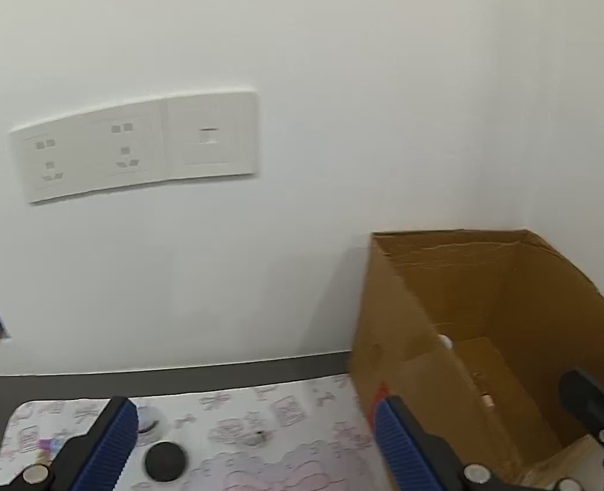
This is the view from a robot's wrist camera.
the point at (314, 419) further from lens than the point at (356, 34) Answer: Yep.
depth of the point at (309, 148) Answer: 14.5 inches.
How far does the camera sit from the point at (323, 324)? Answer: 19.8 inches.
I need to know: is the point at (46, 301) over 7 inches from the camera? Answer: Yep.
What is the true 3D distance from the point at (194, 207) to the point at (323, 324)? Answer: 9.8 inches.
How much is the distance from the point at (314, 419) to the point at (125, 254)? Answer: 12.5 inches.
